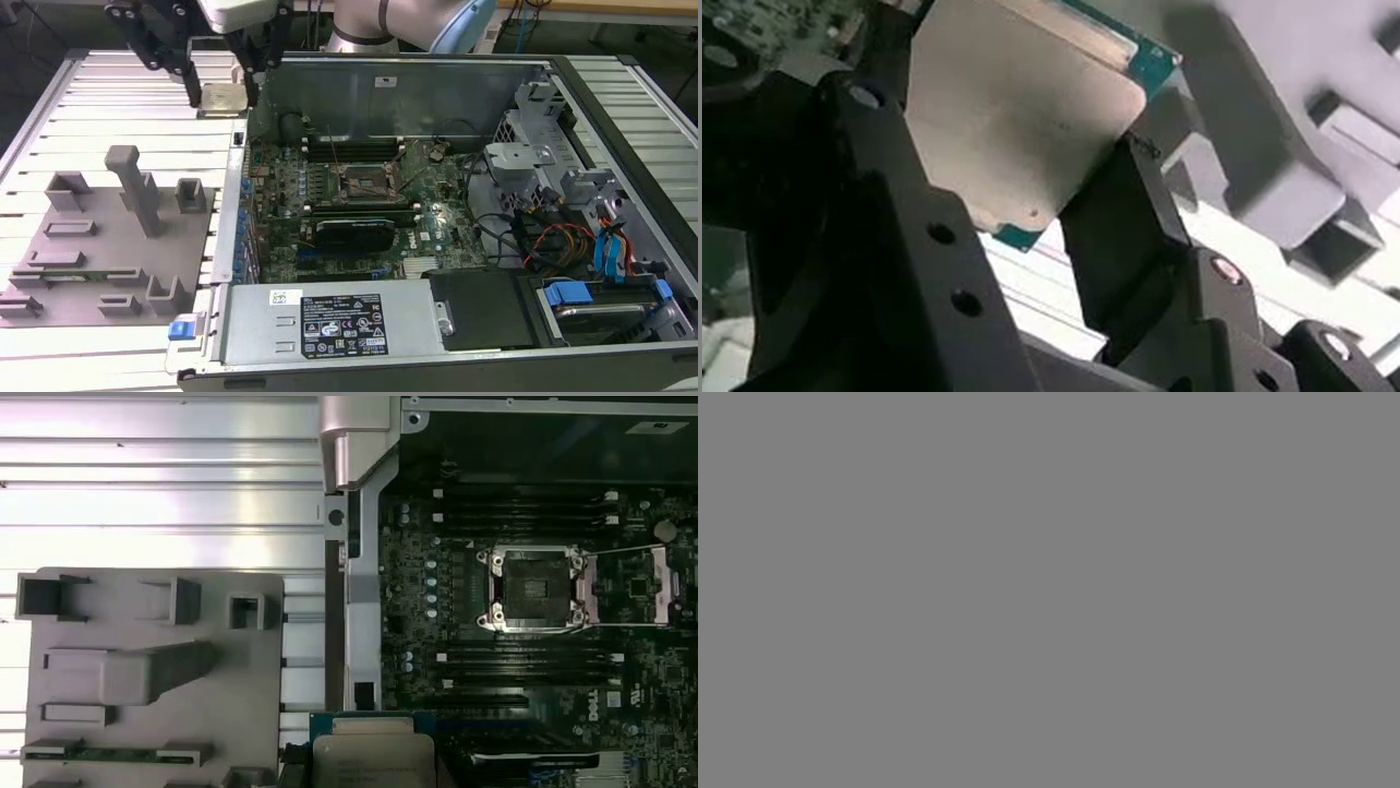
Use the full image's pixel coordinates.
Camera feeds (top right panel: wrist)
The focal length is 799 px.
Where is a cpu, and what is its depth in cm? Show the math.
Position in the image: (1025, 121)
Opposite edges: (913, 46), (1104, 156)
Span in pixels = √((1104 − 913)² + (156 − 46)²) = 220 px
Real span ≈ 4.1 cm
Depth = focal length × real span / span in pixels = 799 × 4.1 / 220 = 14.9 cm
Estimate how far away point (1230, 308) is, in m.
0.109
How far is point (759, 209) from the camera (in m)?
0.106
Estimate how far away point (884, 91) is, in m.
0.114
